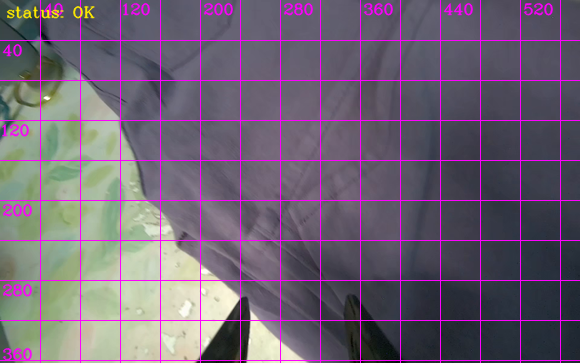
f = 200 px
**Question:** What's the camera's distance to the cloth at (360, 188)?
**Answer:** approximately 0.134 m

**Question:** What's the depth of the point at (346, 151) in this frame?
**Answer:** approximately 0.142 m

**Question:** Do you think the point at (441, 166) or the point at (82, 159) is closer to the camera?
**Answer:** the point at (441, 166)

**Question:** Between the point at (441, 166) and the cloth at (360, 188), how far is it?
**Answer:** approximately 0.051 m

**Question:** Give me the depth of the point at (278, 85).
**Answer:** approximately 0.168 m

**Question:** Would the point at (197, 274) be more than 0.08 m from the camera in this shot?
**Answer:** yes

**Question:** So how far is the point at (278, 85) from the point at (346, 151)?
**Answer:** approximately 0.078 m

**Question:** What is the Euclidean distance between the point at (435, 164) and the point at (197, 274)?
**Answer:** approximately 0.185 m

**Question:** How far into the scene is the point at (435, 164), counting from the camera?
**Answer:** approximately 0.130 m

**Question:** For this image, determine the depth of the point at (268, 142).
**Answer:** approximately 0.154 m

